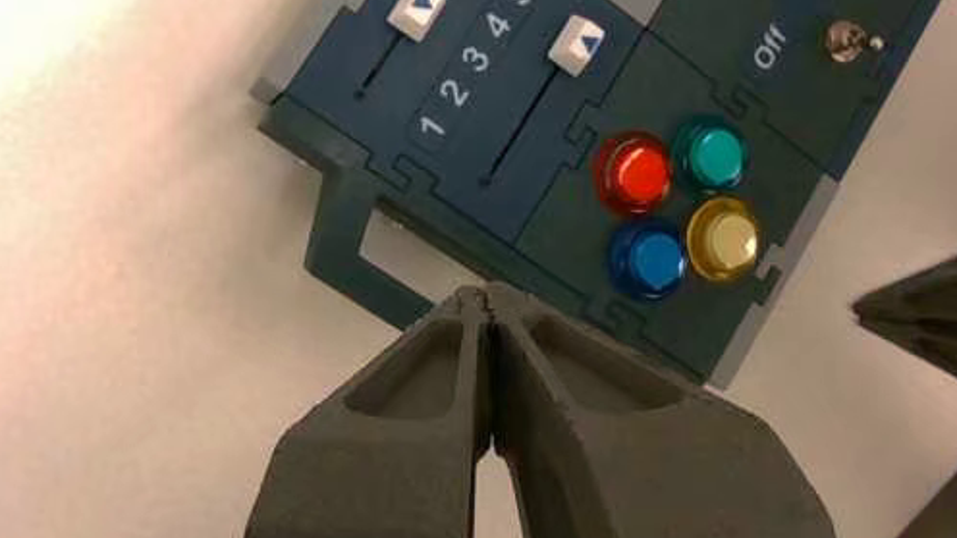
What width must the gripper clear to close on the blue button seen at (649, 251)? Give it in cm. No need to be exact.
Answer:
3 cm or so.
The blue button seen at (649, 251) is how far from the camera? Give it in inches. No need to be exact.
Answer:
Around 12 in.
